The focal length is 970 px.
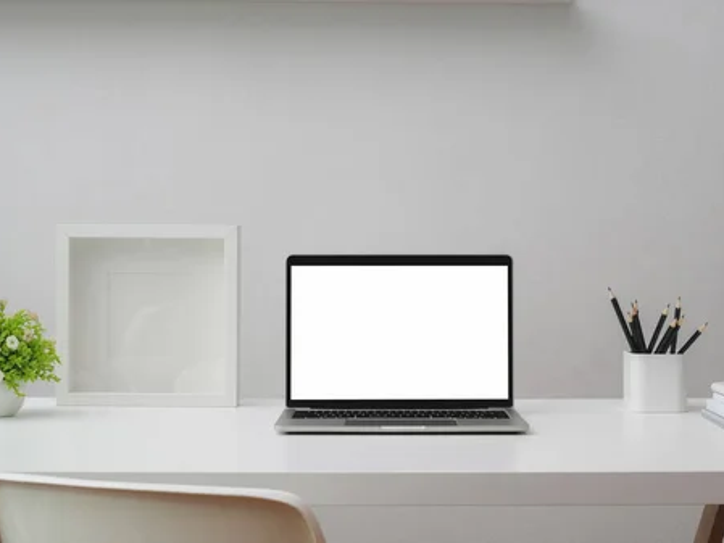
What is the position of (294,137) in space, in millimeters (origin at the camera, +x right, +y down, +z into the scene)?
(-186, -368, 2665)

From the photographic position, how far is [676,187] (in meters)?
2.66

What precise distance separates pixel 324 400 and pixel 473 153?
3.90 ft

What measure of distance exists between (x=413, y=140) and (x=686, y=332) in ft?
3.04

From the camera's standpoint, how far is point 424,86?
2.66 meters

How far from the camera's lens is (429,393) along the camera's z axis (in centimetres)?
168

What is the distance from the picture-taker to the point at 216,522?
93cm

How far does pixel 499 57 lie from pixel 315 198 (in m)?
0.64

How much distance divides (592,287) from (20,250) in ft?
5.19

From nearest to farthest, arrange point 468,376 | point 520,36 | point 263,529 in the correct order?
point 263,529, point 468,376, point 520,36

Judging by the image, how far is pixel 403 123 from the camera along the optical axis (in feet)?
8.75

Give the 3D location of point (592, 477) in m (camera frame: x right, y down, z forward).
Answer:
(0.30, 0.27, 1.25)

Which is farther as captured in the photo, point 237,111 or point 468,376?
point 237,111

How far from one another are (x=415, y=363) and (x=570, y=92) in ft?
4.13

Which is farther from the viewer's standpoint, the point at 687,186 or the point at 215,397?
the point at 687,186

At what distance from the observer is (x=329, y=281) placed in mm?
1707

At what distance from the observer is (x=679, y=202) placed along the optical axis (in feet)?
8.73

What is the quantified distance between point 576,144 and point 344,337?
1.24 metres

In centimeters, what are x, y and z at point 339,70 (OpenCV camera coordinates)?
(-6, -55, 266)

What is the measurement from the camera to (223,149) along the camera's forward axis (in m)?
2.67

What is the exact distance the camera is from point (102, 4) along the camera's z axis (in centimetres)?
267

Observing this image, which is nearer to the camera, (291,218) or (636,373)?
(636,373)

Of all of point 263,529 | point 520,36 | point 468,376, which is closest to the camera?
point 263,529
